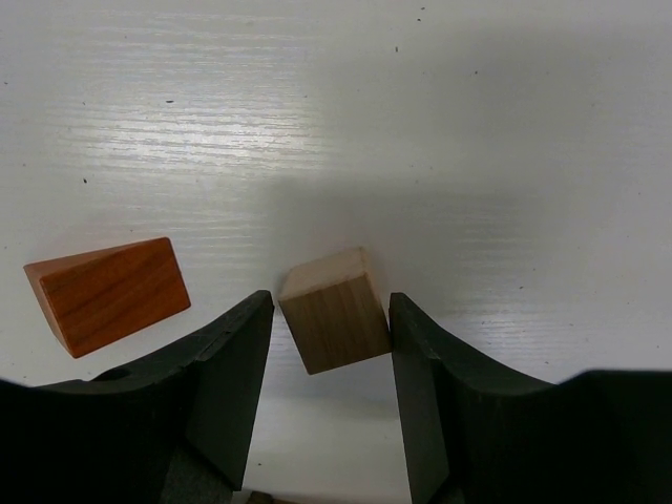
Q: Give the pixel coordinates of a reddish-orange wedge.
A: (107, 294)
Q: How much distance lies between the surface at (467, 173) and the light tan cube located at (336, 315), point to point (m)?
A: Approx. 0.068 metres
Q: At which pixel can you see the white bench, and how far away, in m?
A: (441, 126), 0.142 metres
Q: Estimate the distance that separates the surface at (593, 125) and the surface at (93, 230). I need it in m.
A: Approx. 0.184 metres
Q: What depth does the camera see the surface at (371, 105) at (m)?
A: Approx. 0.140 metres
